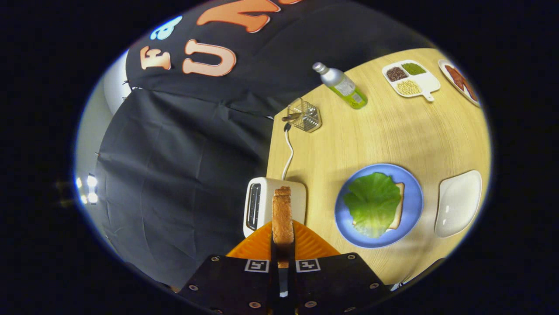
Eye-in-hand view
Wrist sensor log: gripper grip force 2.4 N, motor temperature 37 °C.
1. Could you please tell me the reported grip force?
It is 2.4 N.
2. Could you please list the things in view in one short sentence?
I can see a toaster, a bottle, a wire holder, a blue plate with lettuce, a white dish, a divided dish of toppings, another plate of food, large letters and a gripper holding a brown item, all around a wooden table.
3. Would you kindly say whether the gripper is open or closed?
Closed on an item.
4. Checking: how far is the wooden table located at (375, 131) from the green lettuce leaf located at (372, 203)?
around 20.4 cm
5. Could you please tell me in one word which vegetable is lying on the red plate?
Lettuce, but the plate is blue.
